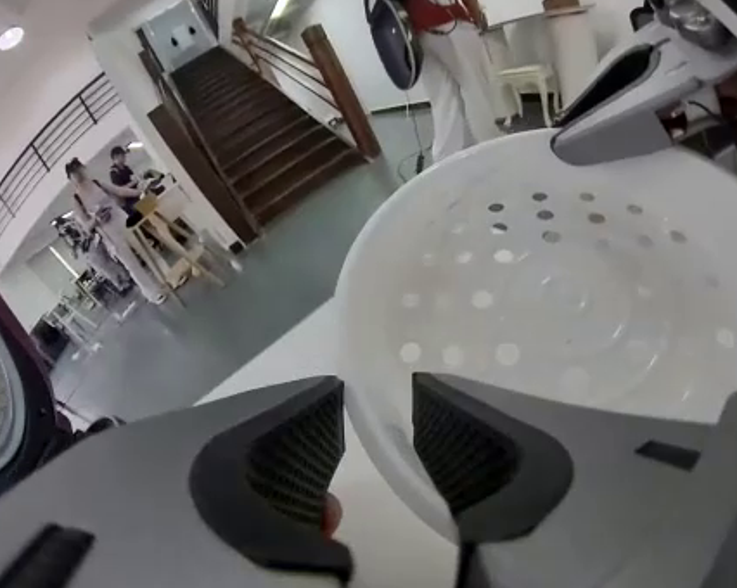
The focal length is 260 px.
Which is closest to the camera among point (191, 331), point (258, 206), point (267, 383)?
point (267, 383)

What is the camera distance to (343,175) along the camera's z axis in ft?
7.465

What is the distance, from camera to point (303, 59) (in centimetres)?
183.9

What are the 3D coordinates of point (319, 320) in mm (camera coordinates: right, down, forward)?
(-77, 43, 412)

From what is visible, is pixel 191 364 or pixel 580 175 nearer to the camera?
pixel 580 175

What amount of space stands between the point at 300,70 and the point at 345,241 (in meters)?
2.116

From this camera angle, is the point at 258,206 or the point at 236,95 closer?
the point at 258,206

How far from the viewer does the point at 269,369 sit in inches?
15.36

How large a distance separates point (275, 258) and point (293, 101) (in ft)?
7.234

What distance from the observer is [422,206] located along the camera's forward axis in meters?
0.145

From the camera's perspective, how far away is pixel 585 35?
768 millimetres

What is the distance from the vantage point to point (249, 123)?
2535 mm

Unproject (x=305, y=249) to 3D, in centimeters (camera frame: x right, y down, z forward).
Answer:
(-44.1, -29.9, 176.4)

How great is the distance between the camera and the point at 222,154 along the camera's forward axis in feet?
8.019

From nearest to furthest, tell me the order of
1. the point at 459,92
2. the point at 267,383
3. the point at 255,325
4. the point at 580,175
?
the point at 580,175 → the point at 267,383 → the point at 459,92 → the point at 255,325

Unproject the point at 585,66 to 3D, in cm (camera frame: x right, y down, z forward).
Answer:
(137.5, -134.6, 92.2)

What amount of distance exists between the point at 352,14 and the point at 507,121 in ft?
8.952

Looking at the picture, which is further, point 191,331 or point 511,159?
point 191,331

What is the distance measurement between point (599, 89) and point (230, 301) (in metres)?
2.043

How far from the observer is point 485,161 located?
0.142 meters

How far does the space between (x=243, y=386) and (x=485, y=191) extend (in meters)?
0.421

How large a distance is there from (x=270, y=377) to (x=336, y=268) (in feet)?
3.832

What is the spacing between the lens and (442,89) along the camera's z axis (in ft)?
3.634
